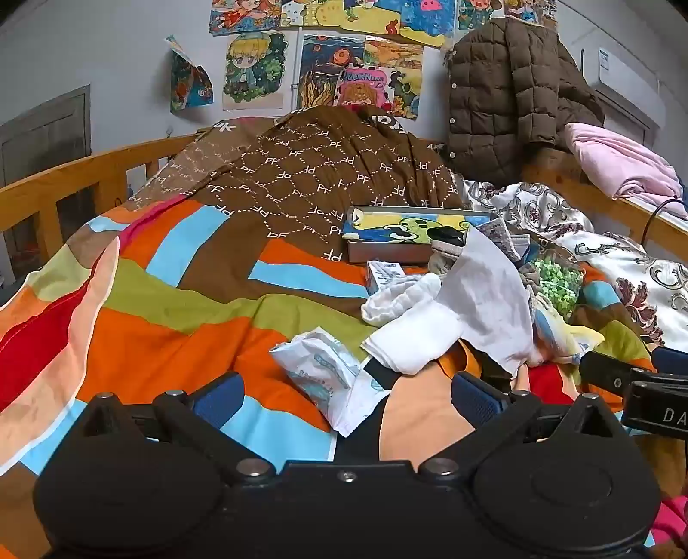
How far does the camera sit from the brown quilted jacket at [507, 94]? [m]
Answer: The photo places the brown quilted jacket at [507, 94] at a depth of 0.805 m.
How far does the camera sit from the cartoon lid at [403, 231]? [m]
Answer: The photo places the cartoon lid at [403, 231] at a depth of 0.665 m.
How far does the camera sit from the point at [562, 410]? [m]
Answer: The photo places the point at [562, 410] at a depth of 0.082 m.
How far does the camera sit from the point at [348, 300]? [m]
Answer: The photo places the point at [348, 300] at a depth of 0.401 m.
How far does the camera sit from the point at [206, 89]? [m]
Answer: The photo places the point at [206, 89] at a depth of 0.983 m.
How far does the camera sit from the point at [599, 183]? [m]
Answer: The photo places the point at [599, 183] at a depth of 0.556 m.
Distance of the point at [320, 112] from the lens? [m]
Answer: The point at [320, 112] appears at a camera distance of 0.936 m.
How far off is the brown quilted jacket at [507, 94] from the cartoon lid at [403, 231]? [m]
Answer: The vector from the cartoon lid at [403, 231] to the brown quilted jacket at [507, 94] has a length of 0.677 m.
